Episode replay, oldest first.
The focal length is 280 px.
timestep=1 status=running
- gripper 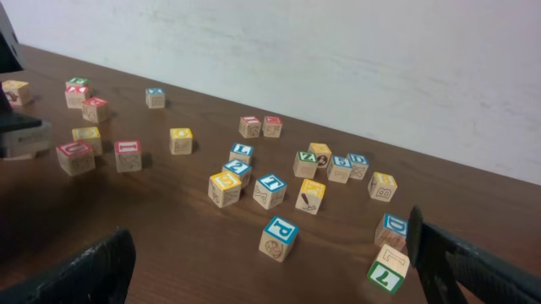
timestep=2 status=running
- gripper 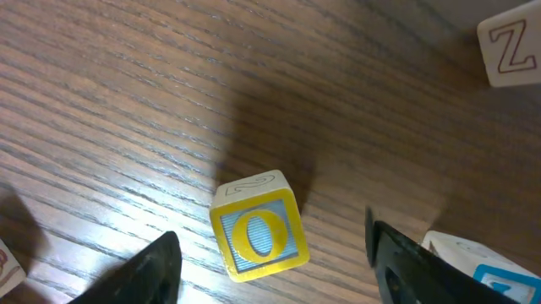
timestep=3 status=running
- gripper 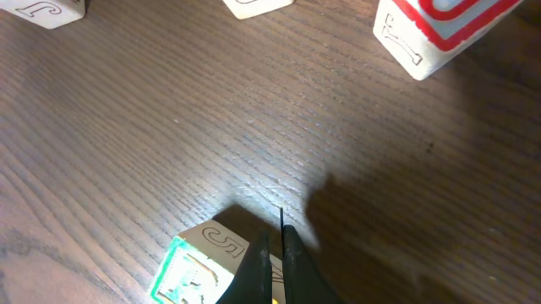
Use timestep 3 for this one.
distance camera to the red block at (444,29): 3 inches.
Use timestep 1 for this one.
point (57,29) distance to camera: 26 inches.
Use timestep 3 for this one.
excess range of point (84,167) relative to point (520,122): 2 inches.
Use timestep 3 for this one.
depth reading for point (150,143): 6 inches.
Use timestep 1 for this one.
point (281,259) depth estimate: 11 inches.
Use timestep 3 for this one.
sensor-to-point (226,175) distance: 5 inches.
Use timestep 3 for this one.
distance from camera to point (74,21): 6 inches.
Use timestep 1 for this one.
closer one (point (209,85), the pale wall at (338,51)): The pale wall at (338,51).
